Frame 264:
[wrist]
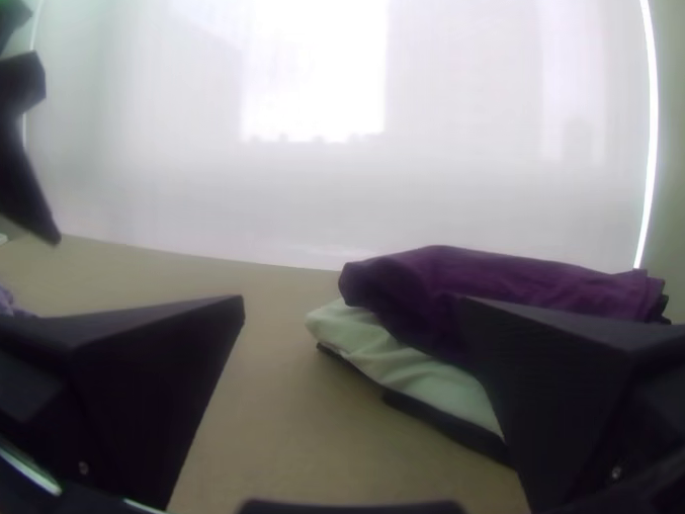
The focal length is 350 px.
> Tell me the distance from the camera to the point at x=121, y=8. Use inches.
23.9 in.
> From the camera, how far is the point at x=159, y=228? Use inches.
30.1 in.
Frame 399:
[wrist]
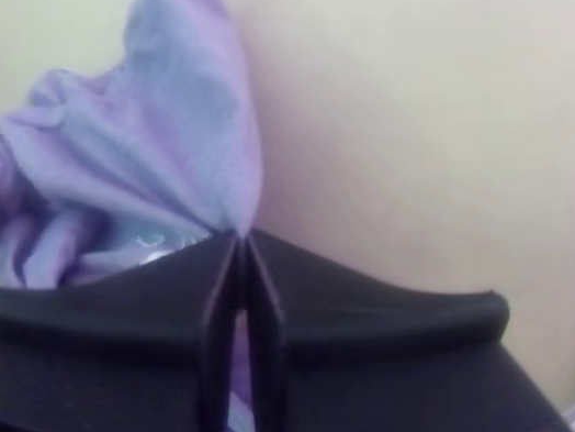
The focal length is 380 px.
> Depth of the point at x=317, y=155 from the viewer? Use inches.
7.3 in.
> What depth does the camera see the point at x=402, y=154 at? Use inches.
6.8 in.
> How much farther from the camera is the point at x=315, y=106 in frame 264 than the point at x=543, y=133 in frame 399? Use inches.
18.5 in.
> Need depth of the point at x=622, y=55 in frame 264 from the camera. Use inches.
18.3 in.
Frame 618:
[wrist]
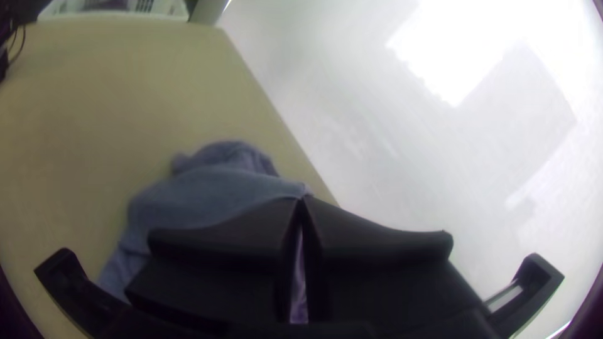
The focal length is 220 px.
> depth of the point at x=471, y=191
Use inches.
12.9 in.
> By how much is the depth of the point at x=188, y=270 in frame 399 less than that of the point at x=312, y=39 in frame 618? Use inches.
18.7 in.
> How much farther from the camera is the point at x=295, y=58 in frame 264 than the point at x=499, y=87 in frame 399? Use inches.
17.3 in.
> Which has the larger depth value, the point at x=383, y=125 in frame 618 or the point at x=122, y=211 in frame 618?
The point at x=383, y=125 in frame 618.
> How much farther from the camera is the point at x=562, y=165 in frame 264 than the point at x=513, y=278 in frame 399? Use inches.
16.4 in.
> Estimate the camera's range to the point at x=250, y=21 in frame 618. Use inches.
28.1 in.
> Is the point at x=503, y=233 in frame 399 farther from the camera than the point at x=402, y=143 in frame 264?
No.
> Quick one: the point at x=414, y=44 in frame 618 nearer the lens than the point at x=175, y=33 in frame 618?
Yes.
